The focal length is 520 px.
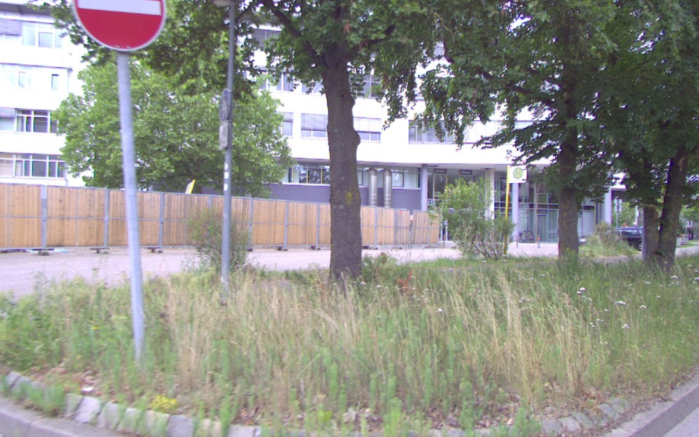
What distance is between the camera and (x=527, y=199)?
5409cm

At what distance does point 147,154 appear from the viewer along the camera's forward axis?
27897mm

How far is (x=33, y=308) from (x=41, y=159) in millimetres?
42858

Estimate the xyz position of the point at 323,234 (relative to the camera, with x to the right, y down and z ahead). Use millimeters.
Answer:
(-1264, 729, 24942)

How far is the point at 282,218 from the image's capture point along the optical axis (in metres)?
23.0

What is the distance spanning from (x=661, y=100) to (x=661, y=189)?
2646mm

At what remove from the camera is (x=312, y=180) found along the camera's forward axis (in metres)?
49.7

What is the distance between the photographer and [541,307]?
670 cm

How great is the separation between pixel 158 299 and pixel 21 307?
142cm

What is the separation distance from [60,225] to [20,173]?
3114 centimetres

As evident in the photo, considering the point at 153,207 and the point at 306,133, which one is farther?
the point at 306,133

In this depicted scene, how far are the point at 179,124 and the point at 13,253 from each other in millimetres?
11357

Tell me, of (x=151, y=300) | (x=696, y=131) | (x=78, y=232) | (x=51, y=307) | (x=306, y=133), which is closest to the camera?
(x=51, y=307)

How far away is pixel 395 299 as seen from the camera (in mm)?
7117

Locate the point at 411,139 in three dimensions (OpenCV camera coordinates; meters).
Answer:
(5.17, -6.37, 43.88)

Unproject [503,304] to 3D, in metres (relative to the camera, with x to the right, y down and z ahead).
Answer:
(1.96, 1.05, 6.72)

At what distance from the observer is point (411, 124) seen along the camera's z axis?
1491cm

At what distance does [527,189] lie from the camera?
199 feet

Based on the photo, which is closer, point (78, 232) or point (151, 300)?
point (151, 300)

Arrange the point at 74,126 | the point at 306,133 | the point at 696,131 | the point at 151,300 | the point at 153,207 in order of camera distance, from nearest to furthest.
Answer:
the point at 151,300
the point at 696,131
the point at 153,207
the point at 74,126
the point at 306,133

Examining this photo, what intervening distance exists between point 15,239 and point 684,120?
1816cm

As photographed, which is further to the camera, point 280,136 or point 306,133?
point 306,133

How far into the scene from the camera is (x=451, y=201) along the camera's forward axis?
1908cm
